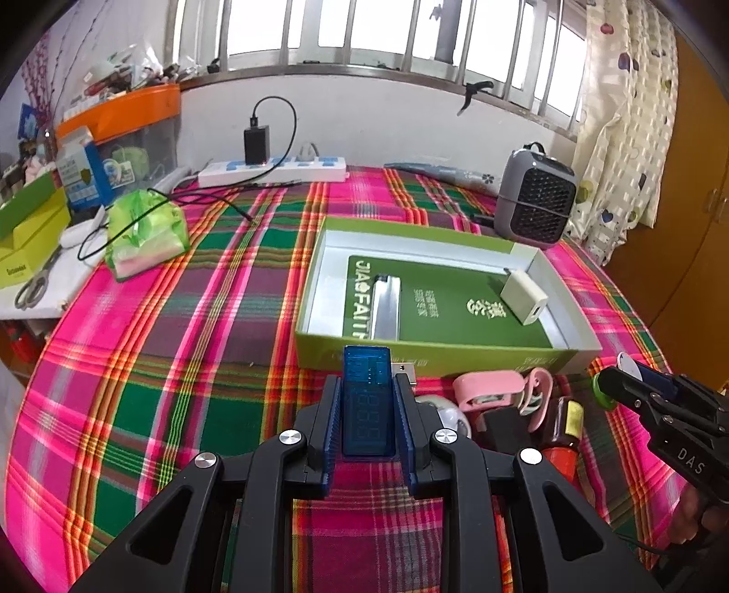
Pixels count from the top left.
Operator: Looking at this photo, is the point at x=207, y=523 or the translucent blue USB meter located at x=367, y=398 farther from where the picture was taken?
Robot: translucent blue USB meter located at x=367, y=398
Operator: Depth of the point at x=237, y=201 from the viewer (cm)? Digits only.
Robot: 35.2
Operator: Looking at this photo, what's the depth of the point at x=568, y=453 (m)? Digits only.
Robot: 0.119
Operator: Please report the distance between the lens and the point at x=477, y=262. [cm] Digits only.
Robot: 28.7
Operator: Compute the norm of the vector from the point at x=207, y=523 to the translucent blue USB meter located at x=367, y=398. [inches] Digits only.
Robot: 3.2
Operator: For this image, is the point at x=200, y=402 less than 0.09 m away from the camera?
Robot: No
